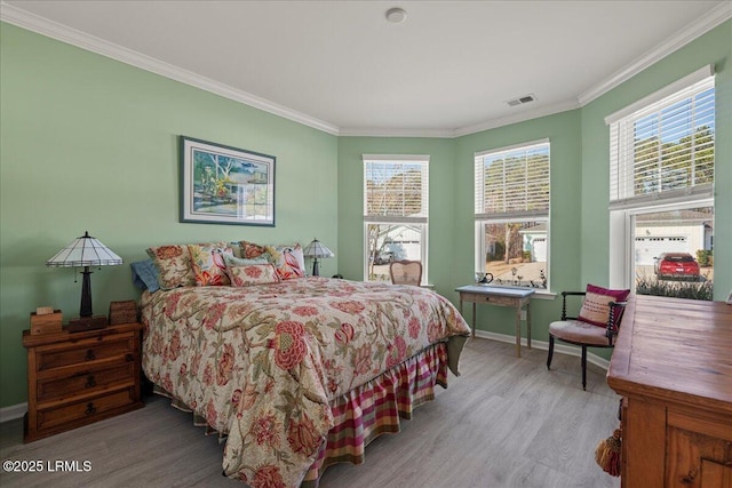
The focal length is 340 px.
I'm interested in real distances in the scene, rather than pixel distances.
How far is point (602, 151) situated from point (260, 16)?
11.0 feet

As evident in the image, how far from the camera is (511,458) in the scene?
74.9 inches

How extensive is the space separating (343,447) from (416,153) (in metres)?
3.85

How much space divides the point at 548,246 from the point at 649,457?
12.1ft

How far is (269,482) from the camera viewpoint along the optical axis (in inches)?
56.4

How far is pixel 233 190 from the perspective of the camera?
3.58 m

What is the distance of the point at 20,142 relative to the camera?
92.9 inches

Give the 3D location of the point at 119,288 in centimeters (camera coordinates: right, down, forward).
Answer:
(-204, 37, 279)

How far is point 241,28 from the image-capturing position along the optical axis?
2.51m

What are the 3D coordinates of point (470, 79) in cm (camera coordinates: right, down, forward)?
(102, -160, 328)

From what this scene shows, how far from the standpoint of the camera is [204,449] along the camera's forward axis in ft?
6.50

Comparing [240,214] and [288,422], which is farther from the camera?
[240,214]

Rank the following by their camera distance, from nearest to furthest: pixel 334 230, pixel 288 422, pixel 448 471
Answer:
pixel 288 422
pixel 448 471
pixel 334 230

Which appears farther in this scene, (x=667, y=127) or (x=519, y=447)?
(x=667, y=127)

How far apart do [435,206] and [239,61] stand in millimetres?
2935

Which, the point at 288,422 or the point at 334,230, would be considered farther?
the point at 334,230

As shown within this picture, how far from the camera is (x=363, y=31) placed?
2531mm

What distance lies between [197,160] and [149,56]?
36.2 inches

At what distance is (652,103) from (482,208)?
199cm

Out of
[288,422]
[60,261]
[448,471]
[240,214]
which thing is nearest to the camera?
[288,422]

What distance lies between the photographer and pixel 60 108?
8.27 feet

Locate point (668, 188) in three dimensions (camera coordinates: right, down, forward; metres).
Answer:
(2.49, -0.46, 2.78)

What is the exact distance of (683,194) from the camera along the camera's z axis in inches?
103
